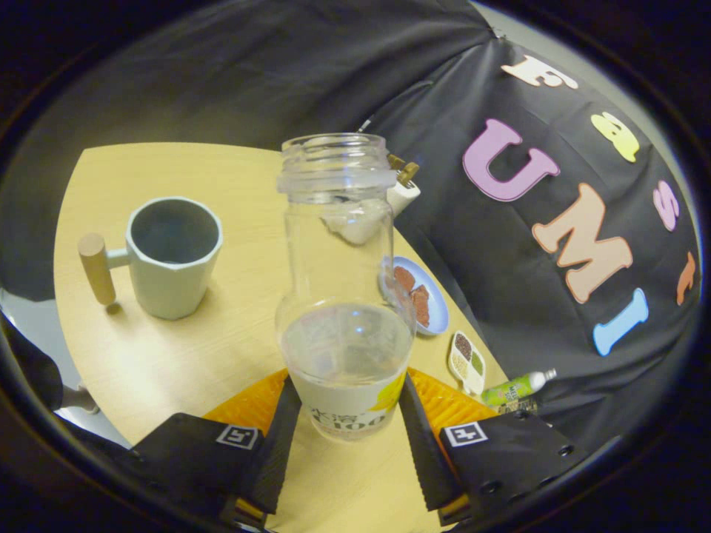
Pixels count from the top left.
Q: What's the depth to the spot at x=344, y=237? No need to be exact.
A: Approximately 8 centimeters
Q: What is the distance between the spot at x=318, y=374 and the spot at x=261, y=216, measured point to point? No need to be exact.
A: Approximately 40 centimeters
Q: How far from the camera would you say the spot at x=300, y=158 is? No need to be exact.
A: Approximately 7 centimeters
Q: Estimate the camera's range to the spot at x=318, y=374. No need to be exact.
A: Approximately 9 centimeters
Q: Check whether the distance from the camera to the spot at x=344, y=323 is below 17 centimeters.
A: Yep
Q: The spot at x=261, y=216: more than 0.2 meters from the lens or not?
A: Yep
